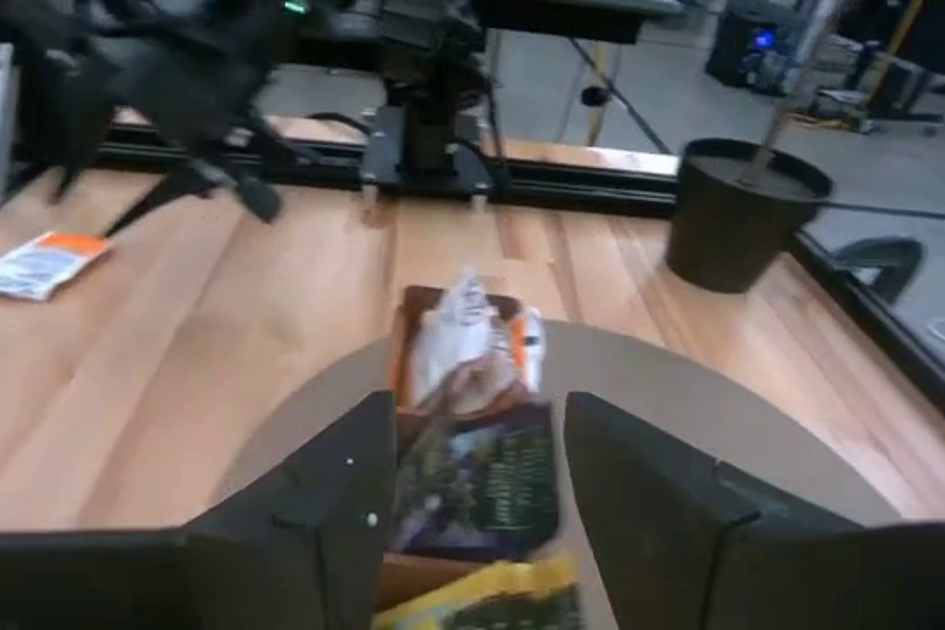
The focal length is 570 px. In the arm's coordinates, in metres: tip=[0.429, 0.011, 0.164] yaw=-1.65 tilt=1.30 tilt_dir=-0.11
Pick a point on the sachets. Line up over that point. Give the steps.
Sachets: pixel (475, 440)
Spot straight below the gripper: below the picture
Offset right in the picture ≈ 0.019 m
Offset up in the picture ≈ 0.096 m
Picture right, in the arm's axes = (cos(yaw), sin(yaw)) = (cos(-1.65), sin(-1.65)) = (-0.079, -0.997)
Picture up, in the arm's axes = (-sin(yaw), cos(yaw)) = (0.997, -0.079)
Move = offset right × picture right + offset up × picture up = 0.019 × (-0.079, -0.997) + 0.096 × (0.997, -0.079) = (0.094, -0.027) m
Target = tip + move = (0.429, 0.011) + (0.094, -0.027) = (0.523, -0.016) m
Distance to move = √(0.094² + (-0.027)²) = 0.098 m
Already lined up (within 0.02 m)? 0.098 ≥ 0.02, so no
